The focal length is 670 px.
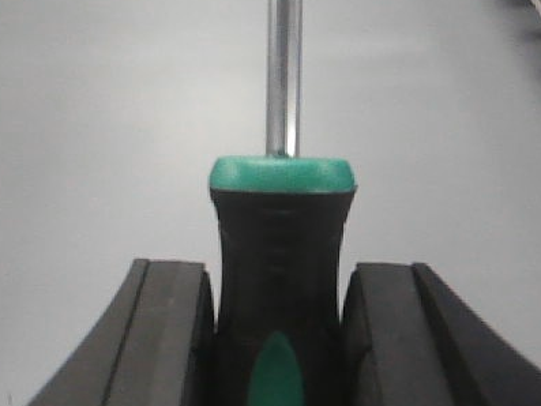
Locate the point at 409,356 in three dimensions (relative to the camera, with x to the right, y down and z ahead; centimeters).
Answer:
(1.9, 2.1, 9.8)

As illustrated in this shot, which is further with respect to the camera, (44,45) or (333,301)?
(44,45)

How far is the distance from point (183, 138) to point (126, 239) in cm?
30.5

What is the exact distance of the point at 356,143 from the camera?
1.632 meters

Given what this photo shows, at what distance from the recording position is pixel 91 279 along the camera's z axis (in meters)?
1.397

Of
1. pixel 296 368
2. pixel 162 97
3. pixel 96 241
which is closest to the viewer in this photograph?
pixel 296 368

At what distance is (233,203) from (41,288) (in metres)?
1.362

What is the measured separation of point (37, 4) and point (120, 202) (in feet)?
2.619

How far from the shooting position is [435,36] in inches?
74.38

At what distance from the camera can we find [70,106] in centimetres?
169.4

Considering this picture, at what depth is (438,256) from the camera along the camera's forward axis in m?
1.439

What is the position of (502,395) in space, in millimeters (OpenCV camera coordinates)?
(28, 23, 83)

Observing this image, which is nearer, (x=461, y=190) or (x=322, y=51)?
(x=461, y=190)

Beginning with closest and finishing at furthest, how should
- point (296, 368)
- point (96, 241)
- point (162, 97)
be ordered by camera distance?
point (296, 368) < point (96, 241) < point (162, 97)

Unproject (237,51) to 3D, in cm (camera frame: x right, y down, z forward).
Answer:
(-9.1, -41.9, 182.9)

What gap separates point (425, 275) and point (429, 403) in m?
0.028

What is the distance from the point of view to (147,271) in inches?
4.58

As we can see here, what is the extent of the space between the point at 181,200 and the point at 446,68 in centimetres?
81.6

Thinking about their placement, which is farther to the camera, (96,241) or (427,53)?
(427,53)

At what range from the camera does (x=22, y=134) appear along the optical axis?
5.367 feet

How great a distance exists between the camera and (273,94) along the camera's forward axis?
0.154 m

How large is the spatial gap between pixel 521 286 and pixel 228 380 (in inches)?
54.91

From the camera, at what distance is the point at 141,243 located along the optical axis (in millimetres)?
1451
